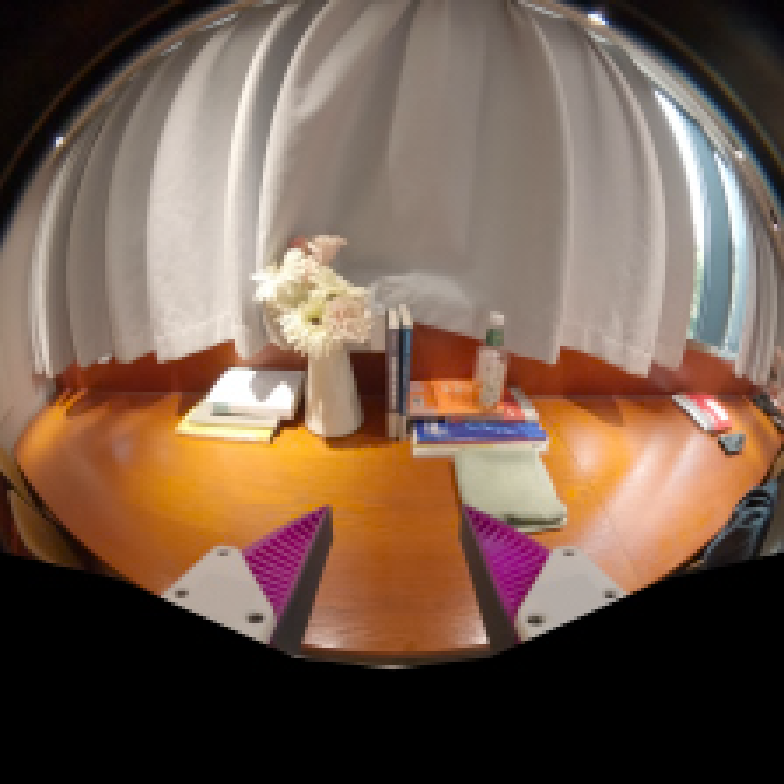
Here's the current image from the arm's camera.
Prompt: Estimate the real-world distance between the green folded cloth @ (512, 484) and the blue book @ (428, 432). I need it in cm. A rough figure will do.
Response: 20 cm

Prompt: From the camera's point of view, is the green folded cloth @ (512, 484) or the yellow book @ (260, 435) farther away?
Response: the yellow book

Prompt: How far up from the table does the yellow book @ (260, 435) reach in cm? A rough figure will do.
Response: 2 cm

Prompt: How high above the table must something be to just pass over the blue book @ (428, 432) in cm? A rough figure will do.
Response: 3 cm

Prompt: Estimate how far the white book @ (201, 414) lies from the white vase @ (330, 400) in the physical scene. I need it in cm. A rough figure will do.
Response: 36 cm

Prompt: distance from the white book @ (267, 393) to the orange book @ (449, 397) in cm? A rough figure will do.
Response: 41 cm

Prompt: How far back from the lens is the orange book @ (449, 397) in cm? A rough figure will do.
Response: 68 cm

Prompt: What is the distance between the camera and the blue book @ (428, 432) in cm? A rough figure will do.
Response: 61 cm

